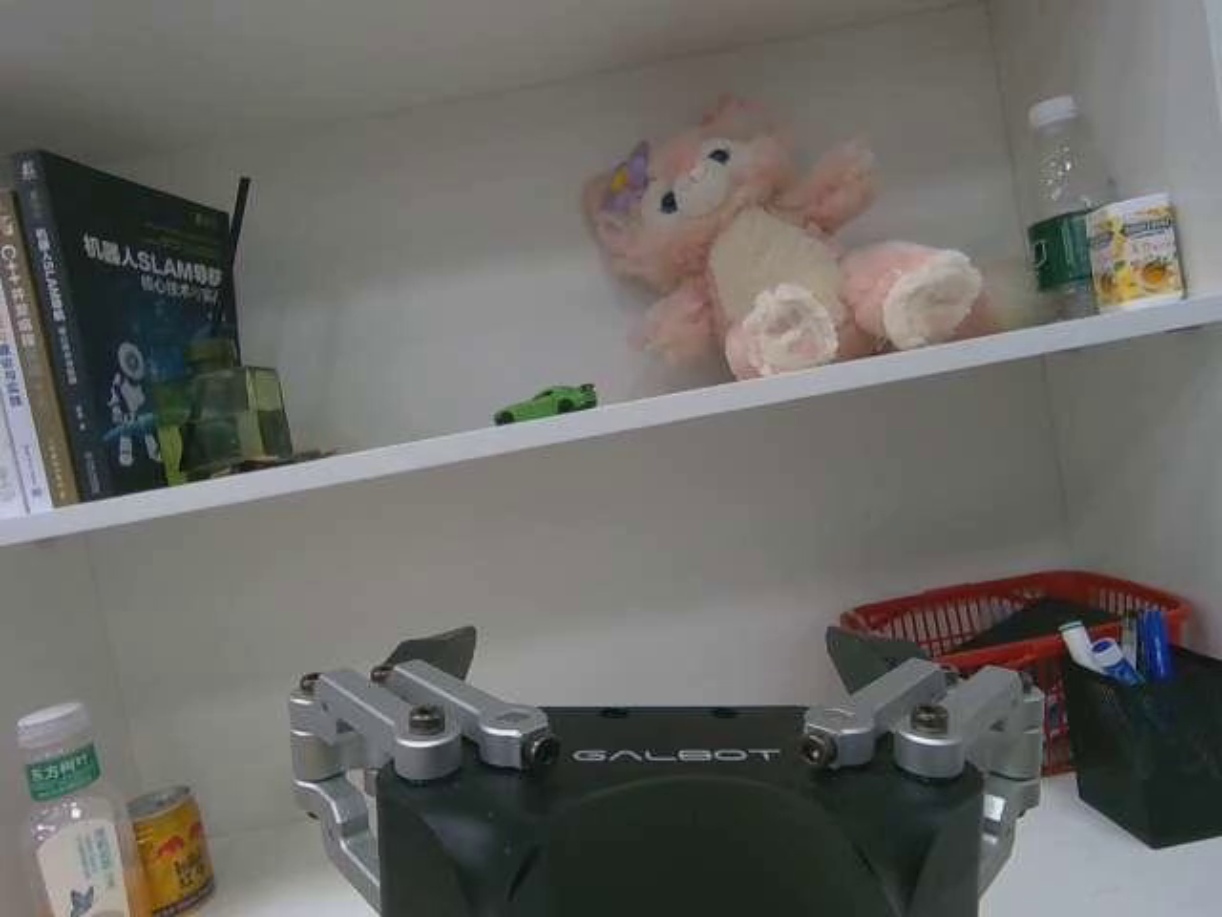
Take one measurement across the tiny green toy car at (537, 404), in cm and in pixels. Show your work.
True span ~ 8.1 cm
Opposite edges: (495, 413), (596, 392)
Span in pixels = sqrt((596 - 495)**2 + (413 - 392)**2) = 103 px
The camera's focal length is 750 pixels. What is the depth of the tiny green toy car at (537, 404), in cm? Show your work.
Depth = focal length * true span / span in pixels = 750 * 8.1 / 103 = 59.0 cm
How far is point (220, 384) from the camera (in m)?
0.603
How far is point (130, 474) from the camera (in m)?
0.572
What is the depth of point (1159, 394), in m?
0.586
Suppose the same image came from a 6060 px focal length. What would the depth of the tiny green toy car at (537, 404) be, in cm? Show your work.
Depth = focal length * true span / span in pixels = 6060 * 8.1 / 103 = 476.6 cm
